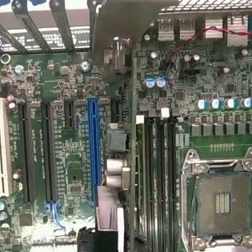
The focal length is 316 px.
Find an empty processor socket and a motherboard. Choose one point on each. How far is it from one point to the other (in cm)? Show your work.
Empty processor socket: pixel (221, 203), depth ≈ 28.8 cm
Motherboard: pixel (222, 132), depth ≈ 27.7 cm
Gap across the image ≈ 6.5 cm
Depth gap = 28.8 - 27.7 = 1.1 cm
Total distance = sqrt(gap across the image^2 + depth gap^2) = sqrt(6.5^2 + 1.1^2) = 6.6 cm
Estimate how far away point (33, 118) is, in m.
0.281
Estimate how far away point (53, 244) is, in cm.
29.0
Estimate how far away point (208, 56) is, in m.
0.277
